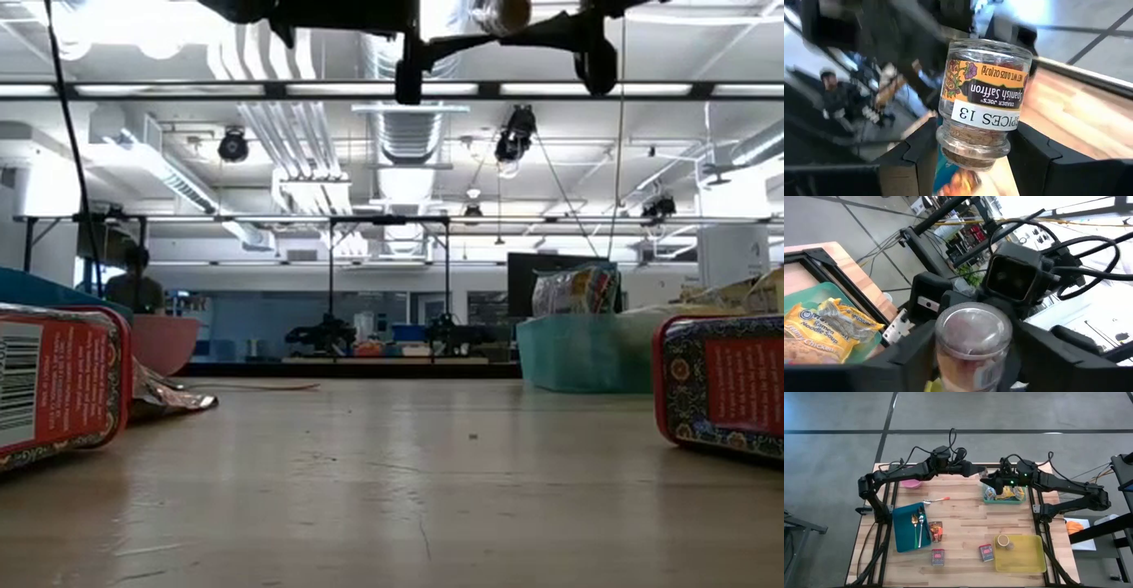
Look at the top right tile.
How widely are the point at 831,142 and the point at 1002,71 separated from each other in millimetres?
704

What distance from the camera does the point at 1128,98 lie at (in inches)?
14.91

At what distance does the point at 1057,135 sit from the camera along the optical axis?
16.50 inches

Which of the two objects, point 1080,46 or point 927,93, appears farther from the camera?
point 1080,46

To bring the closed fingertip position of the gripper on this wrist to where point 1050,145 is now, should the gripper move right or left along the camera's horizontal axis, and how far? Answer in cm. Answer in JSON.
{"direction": "right", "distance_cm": 2.8}

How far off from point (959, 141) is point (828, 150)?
694 millimetres

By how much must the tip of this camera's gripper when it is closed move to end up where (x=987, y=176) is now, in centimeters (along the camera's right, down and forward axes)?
(6.7, 18.7, 35.1)

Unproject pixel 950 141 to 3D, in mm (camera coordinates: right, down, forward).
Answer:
(-3, 21, 83)

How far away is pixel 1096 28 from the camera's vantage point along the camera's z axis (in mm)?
1718

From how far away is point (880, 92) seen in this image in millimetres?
1706

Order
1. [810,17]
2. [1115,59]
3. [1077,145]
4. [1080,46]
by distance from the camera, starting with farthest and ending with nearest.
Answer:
[1080,46] → [1115,59] → [1077,145] → [810,17]

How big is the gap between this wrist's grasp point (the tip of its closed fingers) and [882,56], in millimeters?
81

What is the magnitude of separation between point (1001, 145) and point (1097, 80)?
48.8 centimetres

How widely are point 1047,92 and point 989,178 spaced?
29.5cm

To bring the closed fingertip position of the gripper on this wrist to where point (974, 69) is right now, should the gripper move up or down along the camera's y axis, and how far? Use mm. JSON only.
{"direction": "up", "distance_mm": 30}

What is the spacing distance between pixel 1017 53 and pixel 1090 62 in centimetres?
183.3

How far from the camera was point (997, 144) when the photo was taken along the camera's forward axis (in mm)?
84

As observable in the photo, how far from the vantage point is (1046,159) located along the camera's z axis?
0.214ft

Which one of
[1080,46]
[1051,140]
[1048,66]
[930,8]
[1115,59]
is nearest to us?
[1051,140]

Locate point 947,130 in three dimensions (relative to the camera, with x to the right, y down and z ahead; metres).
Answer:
(-0.005, 0.016, 0.087)

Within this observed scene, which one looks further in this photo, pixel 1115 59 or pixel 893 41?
pixel 1115 59

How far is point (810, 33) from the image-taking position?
0.383 feet

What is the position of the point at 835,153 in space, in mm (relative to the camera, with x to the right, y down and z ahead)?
(-421, 195, 611)

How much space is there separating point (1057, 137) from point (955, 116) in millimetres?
417

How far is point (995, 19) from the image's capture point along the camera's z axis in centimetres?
14.2

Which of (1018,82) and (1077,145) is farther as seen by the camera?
(1077,145)

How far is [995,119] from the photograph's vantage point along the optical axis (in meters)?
0.081
